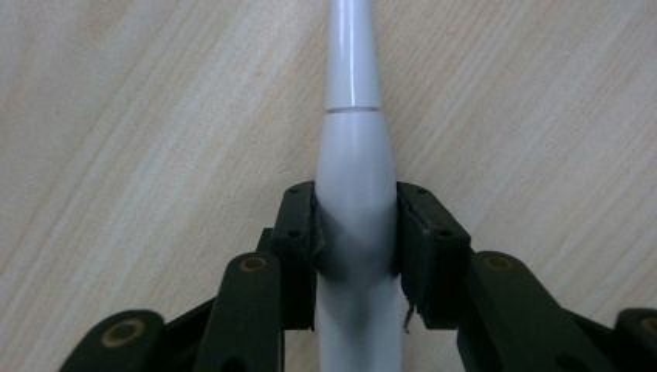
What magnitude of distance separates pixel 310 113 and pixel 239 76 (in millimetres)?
25

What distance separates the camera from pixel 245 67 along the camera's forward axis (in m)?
0.10

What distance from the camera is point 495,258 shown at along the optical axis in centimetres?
7.0

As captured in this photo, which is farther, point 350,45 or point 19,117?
point 19,117

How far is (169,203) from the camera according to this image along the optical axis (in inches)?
4.28

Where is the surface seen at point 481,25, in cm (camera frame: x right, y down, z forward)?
(4.8, -5.0, 10.4)

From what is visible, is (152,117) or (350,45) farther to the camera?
(152,117)

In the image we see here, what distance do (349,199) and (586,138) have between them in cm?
8.7

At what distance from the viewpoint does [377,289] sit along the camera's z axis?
85 millimetres

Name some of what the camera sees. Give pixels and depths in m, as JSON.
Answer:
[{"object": "white toothbrush handle", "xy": [355, 192], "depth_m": 0.082}]

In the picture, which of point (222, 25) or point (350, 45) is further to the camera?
point (222, 25)

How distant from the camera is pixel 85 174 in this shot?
106mm

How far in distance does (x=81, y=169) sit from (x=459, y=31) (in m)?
0.13

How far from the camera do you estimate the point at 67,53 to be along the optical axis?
0.10 metres

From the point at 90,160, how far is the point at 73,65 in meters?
0.03

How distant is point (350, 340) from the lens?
8.6cm

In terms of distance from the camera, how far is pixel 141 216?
109 millimetres

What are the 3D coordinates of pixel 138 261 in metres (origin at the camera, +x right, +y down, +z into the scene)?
(-0.063, 0.025, 0.111)
